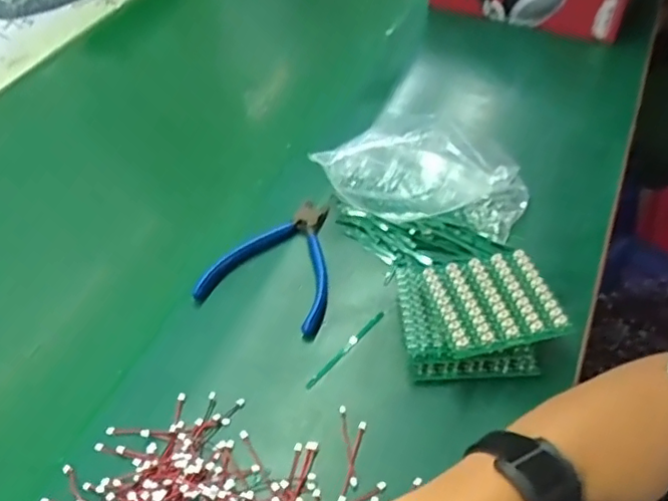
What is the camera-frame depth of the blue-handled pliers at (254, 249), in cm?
50.0
